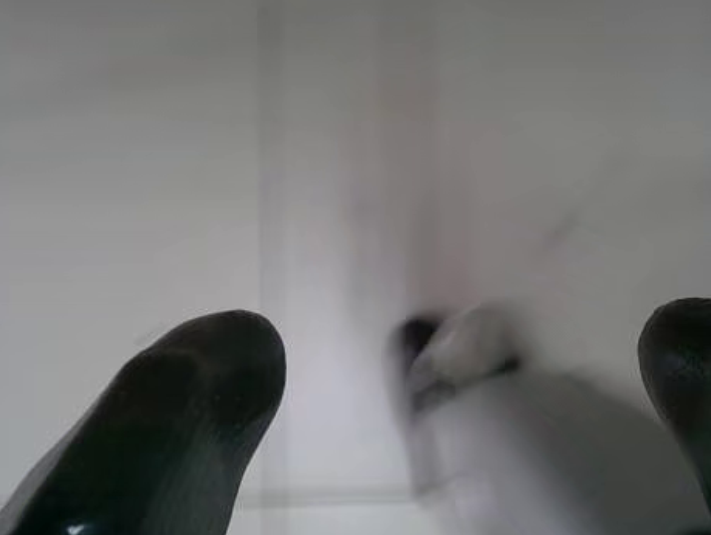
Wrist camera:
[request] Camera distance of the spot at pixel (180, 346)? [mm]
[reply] 85 millimetres
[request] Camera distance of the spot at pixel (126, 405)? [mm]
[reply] 72 millimetres
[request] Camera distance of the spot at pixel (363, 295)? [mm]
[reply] 628 millimetres
